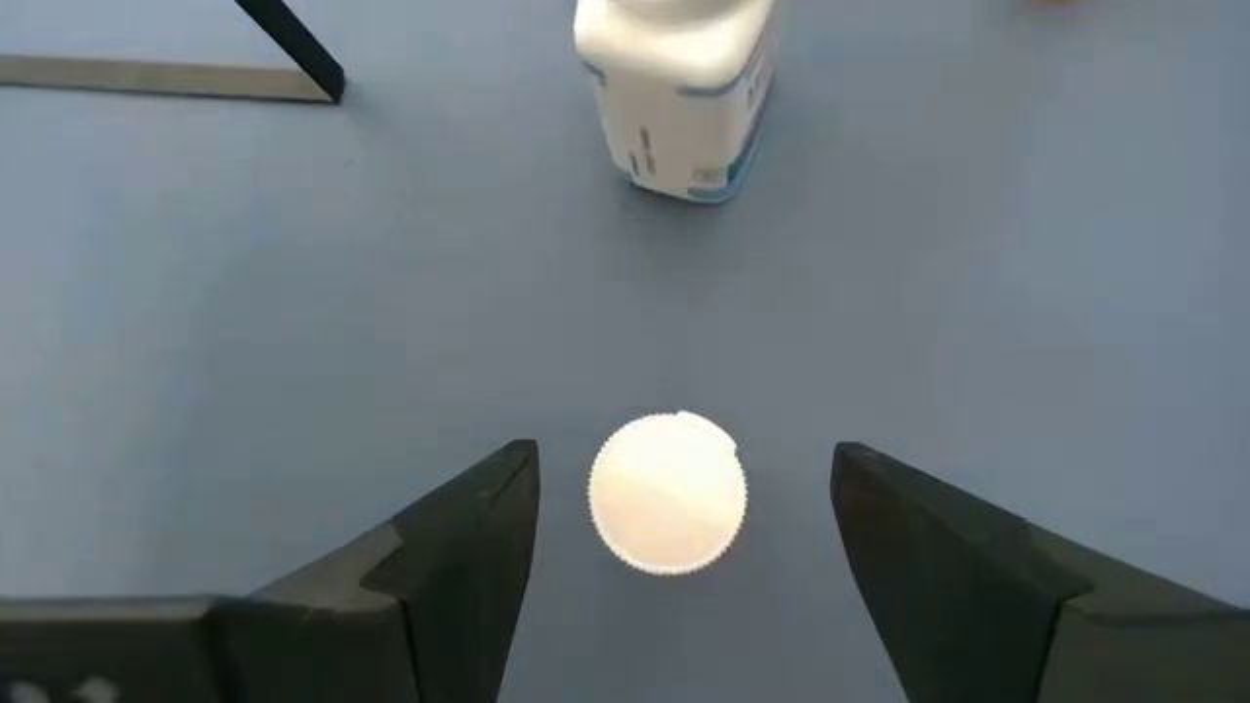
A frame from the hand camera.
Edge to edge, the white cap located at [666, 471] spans 0.025 m.
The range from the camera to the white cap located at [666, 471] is 0.103 m.
